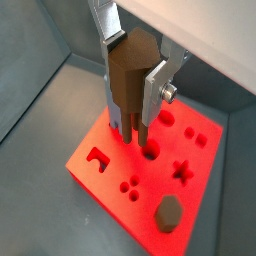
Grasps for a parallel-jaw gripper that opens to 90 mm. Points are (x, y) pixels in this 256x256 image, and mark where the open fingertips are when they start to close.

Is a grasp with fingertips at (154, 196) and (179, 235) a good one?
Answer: Yes

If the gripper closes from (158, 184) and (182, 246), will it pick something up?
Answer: Yes

